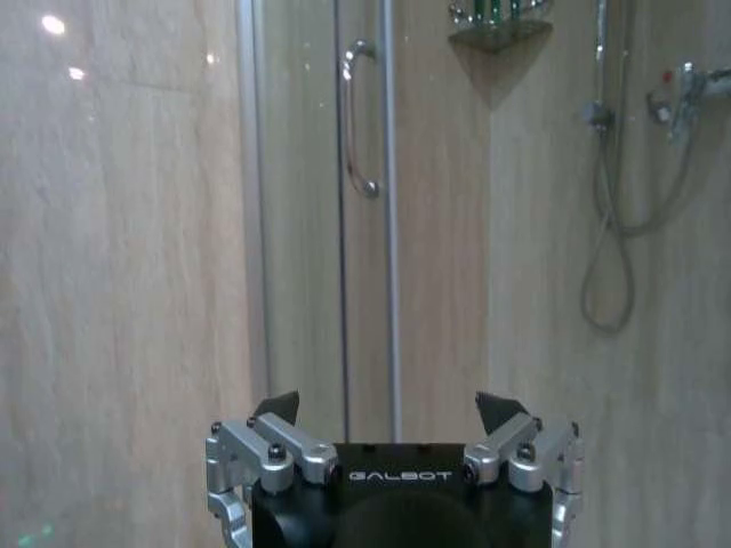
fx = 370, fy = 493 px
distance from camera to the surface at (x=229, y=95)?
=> ~0.823 metres
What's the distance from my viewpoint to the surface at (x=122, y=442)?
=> ~0.750 metres
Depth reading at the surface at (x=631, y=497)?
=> ~1.006 metres
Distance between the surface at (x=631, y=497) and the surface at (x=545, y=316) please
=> ~0.421 metres
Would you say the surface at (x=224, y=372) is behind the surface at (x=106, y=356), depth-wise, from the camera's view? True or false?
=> true
